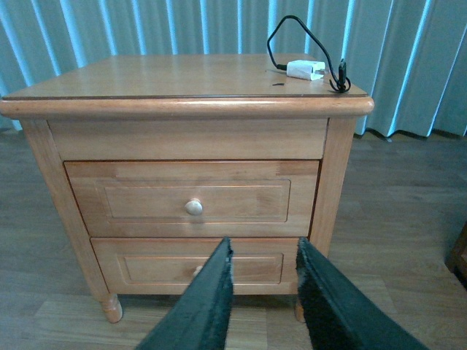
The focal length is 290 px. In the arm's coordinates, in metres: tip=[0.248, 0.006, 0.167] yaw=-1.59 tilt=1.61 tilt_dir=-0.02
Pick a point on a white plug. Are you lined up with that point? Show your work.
White plug: pixel (305, 70)
Going straight down, the gripper lands: below the image
Error right in the image ~ 0.098 m
Error up in the image ~ 0.385 m
Image right, in the arm's axes = (cos(yaw), sin(yaw)) = (cos(-1.59), sin(-1.59)) = (-0.019, -1.000)
Image up, in the arm's axes = (-sin(yaw), cos(yaw)) = (1.000, -0.019)
Move = error right * image right + error up * image up = 0.098 * (-0.019, -1.000) + 0.385 * (1.000, -0.019) = (0.383, -0.105) m
New position = tip + move = (0.248, 0.006) + (0.383, -0.105) = (0.631, -0.099) m
Distance to move = sqrt(0.383**2 + (-0.105)**2) = 0.397 m
Lined up (within 0.02 m)? 0.397 >= 0.02, so no
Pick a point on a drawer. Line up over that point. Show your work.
Drawer: pixel (193, 198)
Going straight down, the gripper lands: below the image
Error right in the image ~ -0.076 m
Error up in the image ~ 0.303 m
Image right, in the arm's axes = (cos(yaw), sin(yaw)) = (cos(-1.59), sin(-1.59)) = (-0.019, -1.000)
Image up, in the arm's axes = (-sin(yaw), cos(yaw)) = (1.000, -0.019)
Move = error right * image right + error up * image up = -0.076 * (-0.019, -1.000) + 0.303 * (1.000, -0.019) = (0.304, 0.070) m
New position = tip + move = (0.248, 0.006) + (0.304, 0.070) = (0.552, 0.076) m
Distance to move = sqrt(0.304**2 + 0.070**2) = 0.312 m
Lined up already (within 0.02 m)? 0.312 >= 0.02, so no
